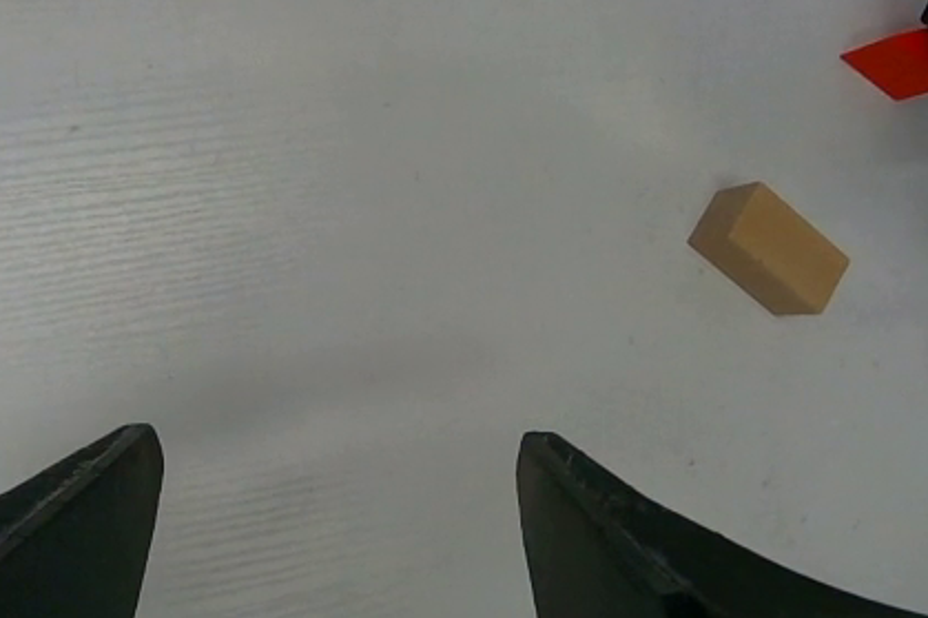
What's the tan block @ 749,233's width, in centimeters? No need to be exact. 3
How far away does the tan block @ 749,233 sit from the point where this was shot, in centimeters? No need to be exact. 31
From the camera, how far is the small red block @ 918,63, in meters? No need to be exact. 0.33
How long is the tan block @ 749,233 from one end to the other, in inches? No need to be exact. 2
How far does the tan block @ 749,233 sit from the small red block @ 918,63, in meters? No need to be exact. 0.11
